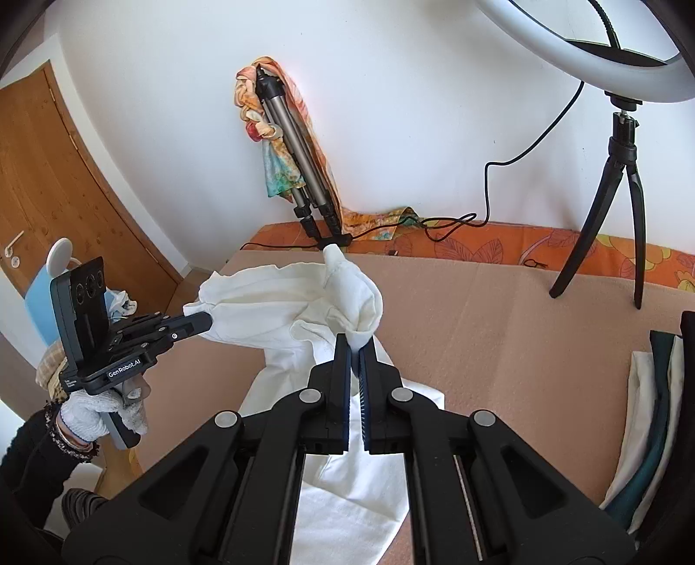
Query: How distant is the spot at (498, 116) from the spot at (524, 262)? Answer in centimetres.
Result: About 18.2 cm
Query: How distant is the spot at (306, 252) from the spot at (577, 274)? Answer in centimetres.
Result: About 43.5 cm
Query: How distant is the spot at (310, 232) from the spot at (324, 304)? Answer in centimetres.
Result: About 34.5 cm
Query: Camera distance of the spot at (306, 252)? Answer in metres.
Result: About 0.487 m
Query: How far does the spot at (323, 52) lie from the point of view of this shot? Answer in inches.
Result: About 10.6 in
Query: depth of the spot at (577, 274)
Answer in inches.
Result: About 9.2 in
